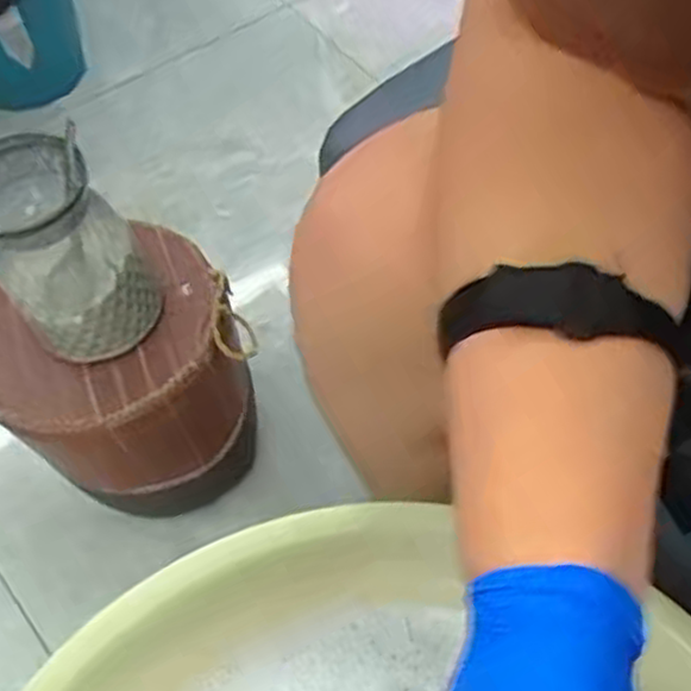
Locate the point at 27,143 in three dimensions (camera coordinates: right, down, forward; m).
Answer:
(-0.280, -0.172, 0.802)

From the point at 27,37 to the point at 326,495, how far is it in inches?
57.26

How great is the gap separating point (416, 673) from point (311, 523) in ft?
0.38

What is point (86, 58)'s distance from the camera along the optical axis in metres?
2.27

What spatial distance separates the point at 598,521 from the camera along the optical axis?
0.834 ft

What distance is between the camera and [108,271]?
770mm

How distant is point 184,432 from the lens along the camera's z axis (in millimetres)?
914

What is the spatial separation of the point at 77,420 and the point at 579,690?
644mm

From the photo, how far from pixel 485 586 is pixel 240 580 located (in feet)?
0.70

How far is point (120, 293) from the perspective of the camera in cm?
78.1

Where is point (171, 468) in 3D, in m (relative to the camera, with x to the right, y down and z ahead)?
(-0.191, 0.141, 0.915)

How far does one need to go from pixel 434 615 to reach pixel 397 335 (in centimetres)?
18.2

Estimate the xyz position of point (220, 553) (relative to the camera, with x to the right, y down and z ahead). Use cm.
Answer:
(-6.6, 11.3, 42.8)

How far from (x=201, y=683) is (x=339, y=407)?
0.602 feet

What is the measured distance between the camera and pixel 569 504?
25.5 centimetres

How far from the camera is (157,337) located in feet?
2.77

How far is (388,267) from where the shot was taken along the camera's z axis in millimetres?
400

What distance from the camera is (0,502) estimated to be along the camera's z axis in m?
1.06
